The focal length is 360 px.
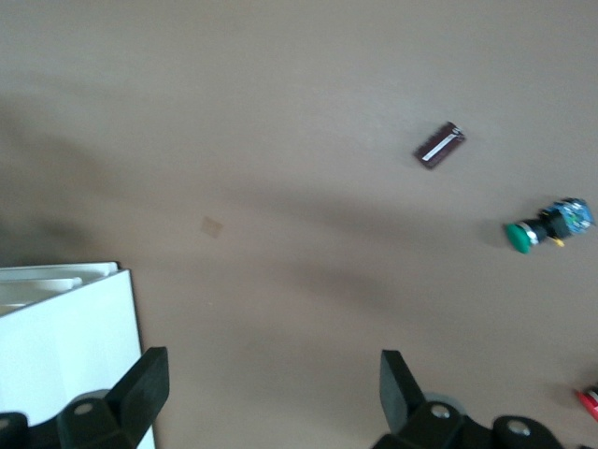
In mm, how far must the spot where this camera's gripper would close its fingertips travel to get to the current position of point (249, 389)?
442

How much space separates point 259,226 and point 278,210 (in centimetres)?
3.7

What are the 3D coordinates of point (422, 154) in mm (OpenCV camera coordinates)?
(140, -82, 418)

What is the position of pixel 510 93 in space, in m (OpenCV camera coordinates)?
(0.238, -0.151, 0.407)

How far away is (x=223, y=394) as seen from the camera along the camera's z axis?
567mm

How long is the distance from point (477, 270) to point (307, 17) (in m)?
0.378

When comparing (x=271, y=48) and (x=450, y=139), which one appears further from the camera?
(x=271, y=48)

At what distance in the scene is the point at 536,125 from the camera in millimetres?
407

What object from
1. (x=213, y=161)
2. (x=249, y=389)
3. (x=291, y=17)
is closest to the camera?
(x=291, y=17)

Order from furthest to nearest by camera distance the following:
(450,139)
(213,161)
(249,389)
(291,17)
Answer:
1. (249,389)
2. (213,161)
3. (291,17)
4. (450,139)

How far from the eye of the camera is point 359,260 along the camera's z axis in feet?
1.576

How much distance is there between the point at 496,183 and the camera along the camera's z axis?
42.7 centimetres

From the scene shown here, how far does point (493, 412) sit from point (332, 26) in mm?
539

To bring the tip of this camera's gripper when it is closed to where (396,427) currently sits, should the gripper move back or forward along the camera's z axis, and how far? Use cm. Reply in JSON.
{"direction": "back", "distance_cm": 4.1}

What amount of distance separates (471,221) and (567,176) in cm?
11.4

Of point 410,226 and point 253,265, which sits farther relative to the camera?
point 253,265

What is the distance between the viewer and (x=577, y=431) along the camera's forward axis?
1.505ft

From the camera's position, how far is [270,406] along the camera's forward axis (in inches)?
21.77

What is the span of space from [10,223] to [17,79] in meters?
0.231

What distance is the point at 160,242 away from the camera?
1.781 feet

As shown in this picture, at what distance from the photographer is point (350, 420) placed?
52.7 cm

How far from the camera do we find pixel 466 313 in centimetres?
46.3

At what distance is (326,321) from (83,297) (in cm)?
32.6

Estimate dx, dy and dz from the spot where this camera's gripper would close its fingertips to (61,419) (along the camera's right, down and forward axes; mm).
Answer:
(-57, -5, -63)

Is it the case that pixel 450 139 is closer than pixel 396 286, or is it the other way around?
pixel 450 139

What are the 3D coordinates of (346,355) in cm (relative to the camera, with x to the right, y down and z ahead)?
(6.3, 18.3, 51.0)

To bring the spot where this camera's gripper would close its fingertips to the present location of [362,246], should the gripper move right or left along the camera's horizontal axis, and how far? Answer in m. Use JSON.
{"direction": "right", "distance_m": 0.091}
